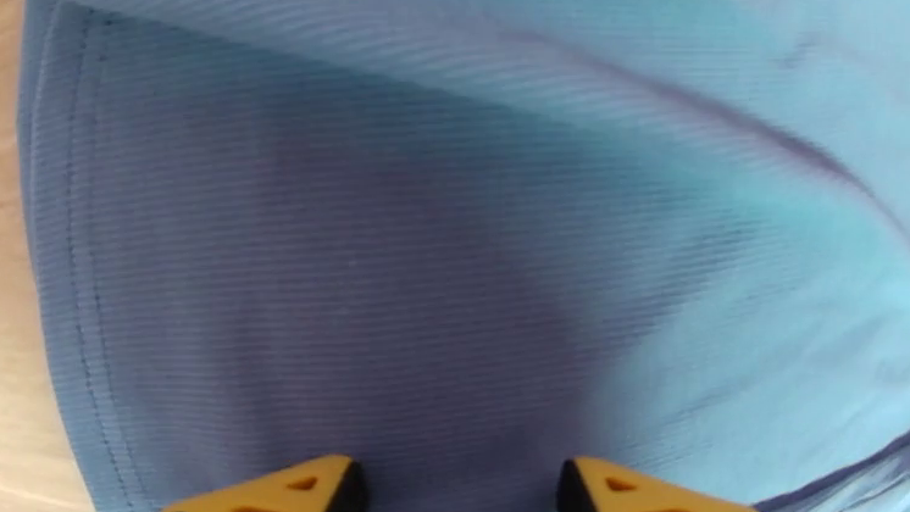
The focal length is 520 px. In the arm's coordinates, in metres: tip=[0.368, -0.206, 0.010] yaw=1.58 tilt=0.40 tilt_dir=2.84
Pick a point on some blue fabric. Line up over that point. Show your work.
Blue fabric: at (447, 213)
Where the gripper would land: (462, 470)
Gap right in the picture ≈ -0.004 m
Gap up in the picture ≈ 0.051 m
Picture right, in the arm's axes = (cos(yaw), sin(yaw)) = (cos(1.58), sin(1.58)) = (-0.009, 1.000)
Picture up, in the arm's axes = (-sin(yaw), cos(yaw)) = (-1.000, -0.009)
Move = gap right * picture right + gap up * picture up = -0.004 * (-0.009, 1.000) + 0.051 * (-1.000, -0.009) = (-0.051, -0.004) m
Goal = tip + move = (0.368, -0.206) + (-0.051, -0.004) = (0.317, -0.210) m
Length of the move = sqrt((-0.051)^2 + (-0.004)^2) = 0.051 m
Lined up to begin with (within 0.02 m)? 0.051 >= 0.02, so no
